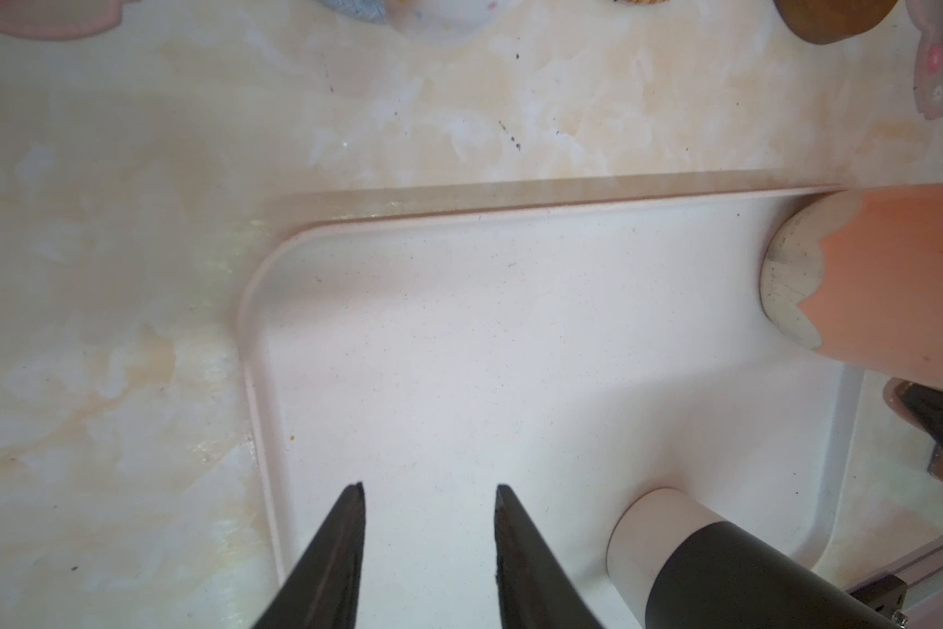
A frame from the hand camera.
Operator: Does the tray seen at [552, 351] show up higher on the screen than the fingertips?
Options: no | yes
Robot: yes
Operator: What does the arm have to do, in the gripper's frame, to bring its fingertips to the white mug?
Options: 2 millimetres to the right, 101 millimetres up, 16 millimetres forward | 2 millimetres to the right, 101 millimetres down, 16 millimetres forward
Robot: 2 millimetres to the right, 101 millimetres up, 16 millimetres forward
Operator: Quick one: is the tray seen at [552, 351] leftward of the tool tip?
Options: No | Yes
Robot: No
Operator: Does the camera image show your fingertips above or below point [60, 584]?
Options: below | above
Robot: above
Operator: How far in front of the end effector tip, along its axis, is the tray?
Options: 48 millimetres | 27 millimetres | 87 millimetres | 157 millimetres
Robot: 87 millimetres
